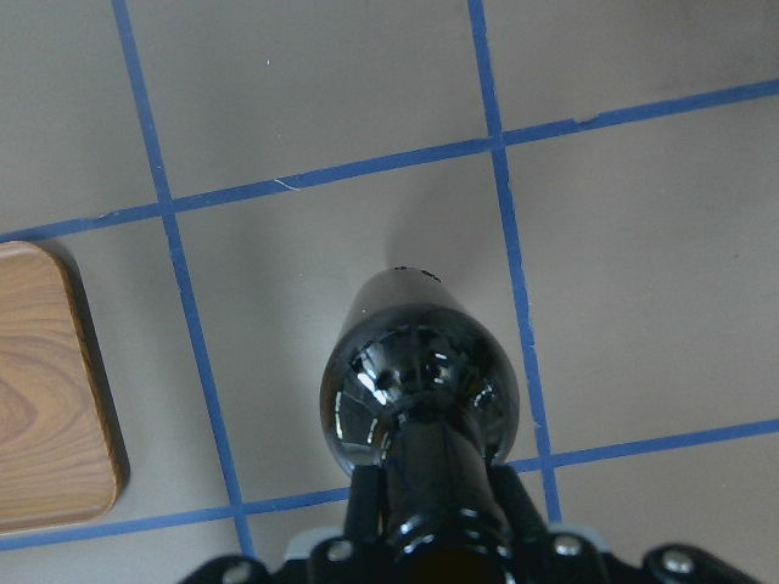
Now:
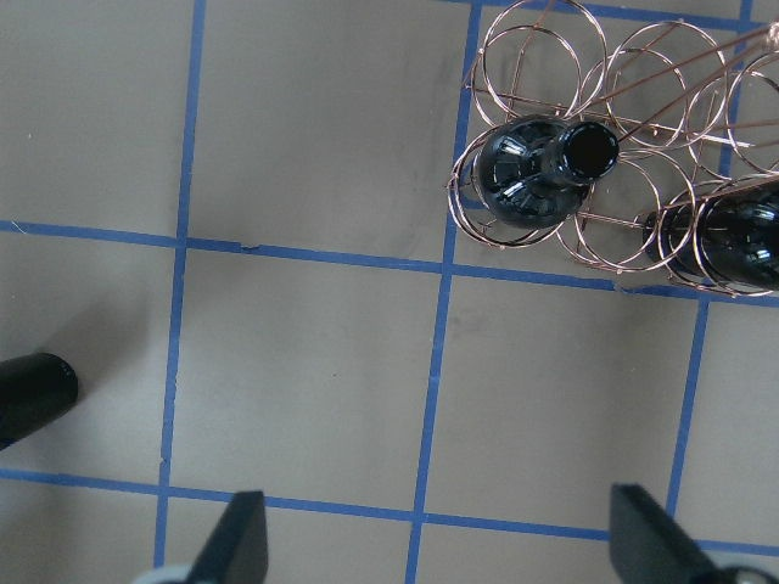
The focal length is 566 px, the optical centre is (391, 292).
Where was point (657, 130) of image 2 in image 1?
out of view
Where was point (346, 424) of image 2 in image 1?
[760, 312]
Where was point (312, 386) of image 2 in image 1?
[706, 277]
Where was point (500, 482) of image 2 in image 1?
out of view
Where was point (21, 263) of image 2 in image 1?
[301, 228]
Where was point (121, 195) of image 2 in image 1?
[405, 103]
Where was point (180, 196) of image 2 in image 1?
[482, 81]
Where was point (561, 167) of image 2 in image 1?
out of view
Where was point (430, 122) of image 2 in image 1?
out of view
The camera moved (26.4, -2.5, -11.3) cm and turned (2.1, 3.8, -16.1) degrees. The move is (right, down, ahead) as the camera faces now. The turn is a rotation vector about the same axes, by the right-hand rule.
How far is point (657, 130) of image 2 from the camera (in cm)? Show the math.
Same point in image 1: out of view, so can't triangulate
Depth by eye ≈ 49.8 cm
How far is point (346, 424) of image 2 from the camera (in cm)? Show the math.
Same point in image 1: (760, 312)
Lens distortion: small
With the camera's turn undone = (760, 312) rotated by (-2.1, -3.8, 16.1) degrees = (689, 424)
Parallax in x = 689 − 346 = 343 px
Pixels from centre = 689 − 391 = 298 px
Depth = (focal length × move right − pixels from centre × move ahead) / parallax = (566 × 26.4 − 298 × (-11.3)) / 343 = (14942.4 − (-3367.4)) / 343 = 18309.8 / 343 = 53.4 cm
